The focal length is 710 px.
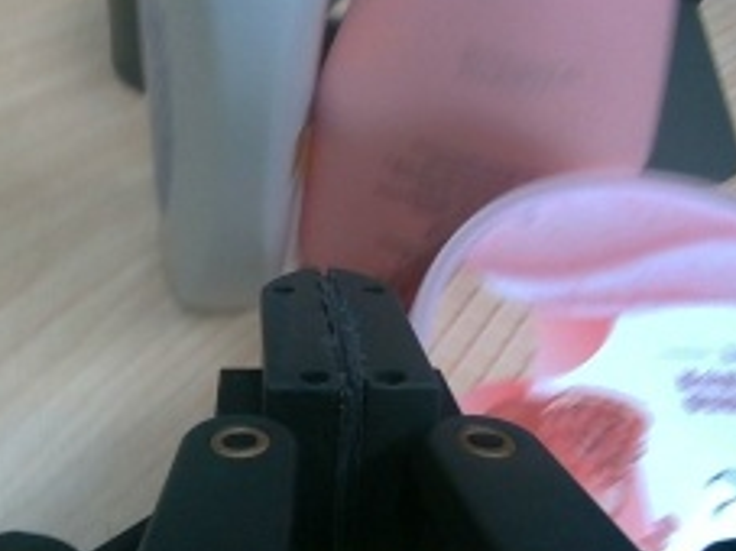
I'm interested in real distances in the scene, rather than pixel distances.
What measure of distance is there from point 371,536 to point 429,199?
9.4 centimetres

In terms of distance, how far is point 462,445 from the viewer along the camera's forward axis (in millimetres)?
74

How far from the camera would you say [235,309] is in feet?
0.623

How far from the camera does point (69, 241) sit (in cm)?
19.5

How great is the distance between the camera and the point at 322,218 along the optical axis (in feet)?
0.573

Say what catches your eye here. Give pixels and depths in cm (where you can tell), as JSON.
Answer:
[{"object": "blue cap", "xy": [241, 98], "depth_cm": 11.8}, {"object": "pink-and-white lid", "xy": [708, 374]}]

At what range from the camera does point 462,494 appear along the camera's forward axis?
0.066 m

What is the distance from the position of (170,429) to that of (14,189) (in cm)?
9.2

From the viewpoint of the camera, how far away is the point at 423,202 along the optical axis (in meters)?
0.163

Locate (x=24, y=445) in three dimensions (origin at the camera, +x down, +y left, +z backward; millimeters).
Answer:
(42, 84, -160)

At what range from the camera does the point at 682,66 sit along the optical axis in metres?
0.290

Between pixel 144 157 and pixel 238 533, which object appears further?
pixel 144 157

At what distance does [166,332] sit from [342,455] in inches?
4.62

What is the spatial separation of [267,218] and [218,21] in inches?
1.99

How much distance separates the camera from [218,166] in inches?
5.18

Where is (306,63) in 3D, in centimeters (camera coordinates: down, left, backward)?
(-3.8, 1.1, -12.7)

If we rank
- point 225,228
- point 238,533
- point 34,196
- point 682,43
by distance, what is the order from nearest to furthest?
point 238,533 < point 225,228 < point 34,196 < point 682,43

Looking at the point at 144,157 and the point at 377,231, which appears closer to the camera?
the point at 377,231
